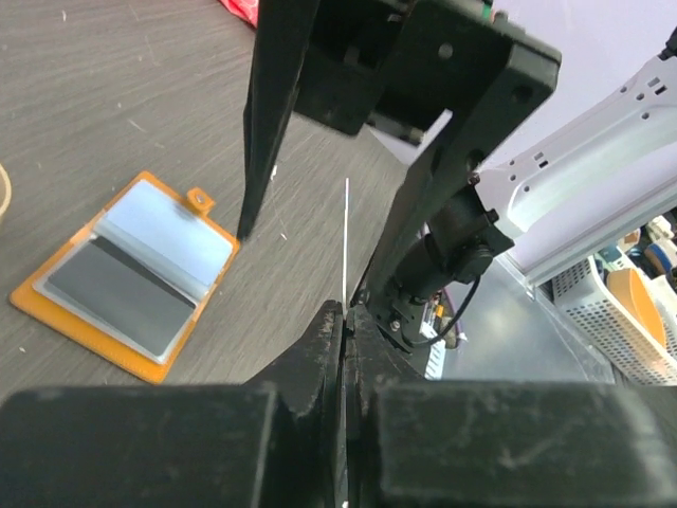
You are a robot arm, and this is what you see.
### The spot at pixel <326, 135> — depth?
About 0.647 meters.

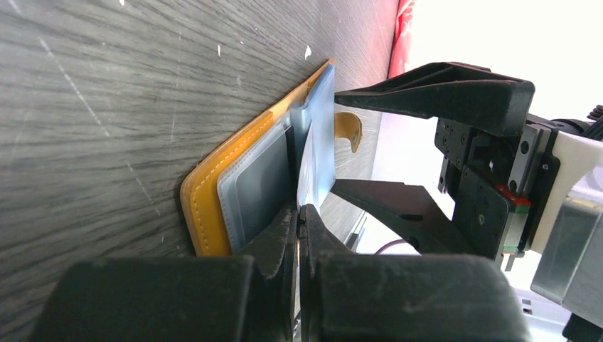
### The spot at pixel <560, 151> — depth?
About 0.134 meters.

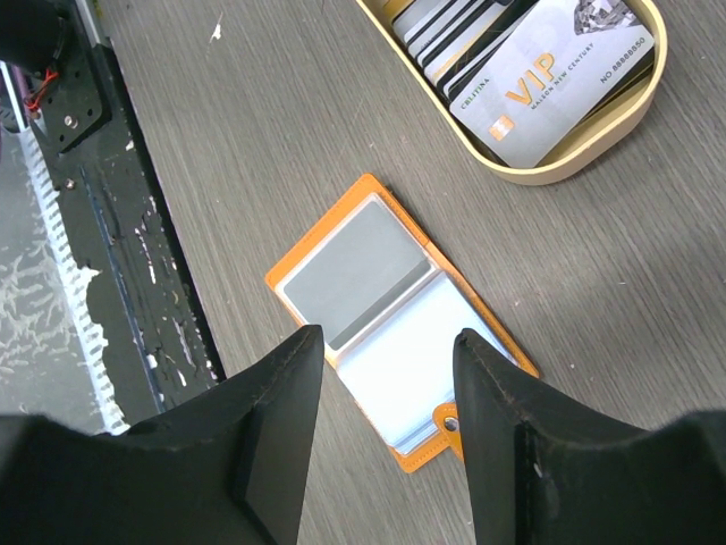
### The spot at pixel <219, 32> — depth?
About 0.380 meters.

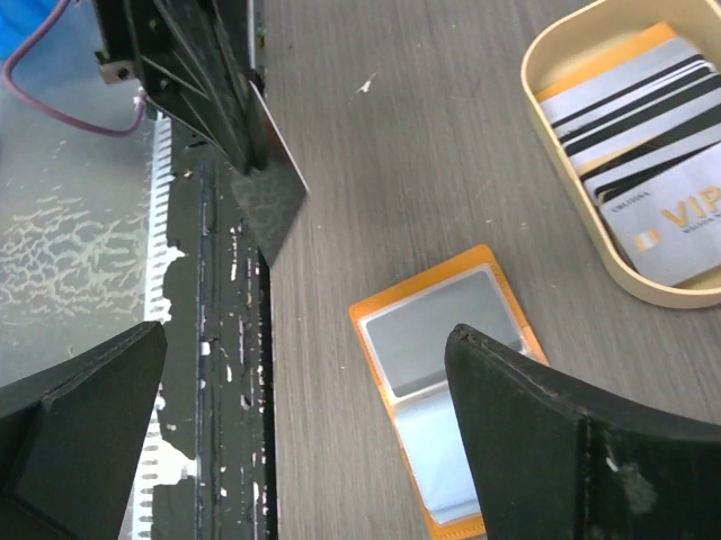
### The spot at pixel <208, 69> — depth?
About 0.202 meters.

